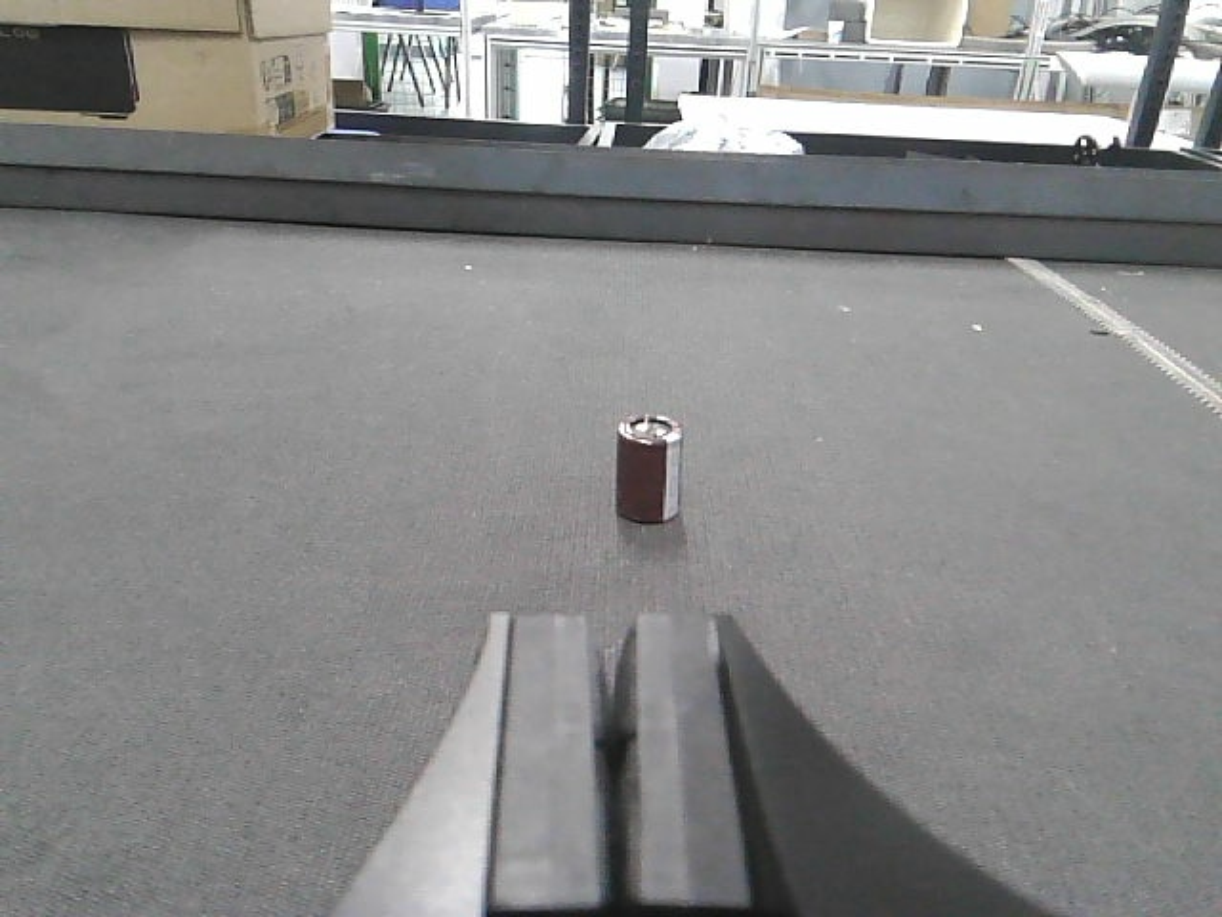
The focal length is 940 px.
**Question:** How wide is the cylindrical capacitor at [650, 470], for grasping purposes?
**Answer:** I'd put it at 2.9 centimetres.

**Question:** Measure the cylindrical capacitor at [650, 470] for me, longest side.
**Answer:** 4.9 centimetres, roughly.

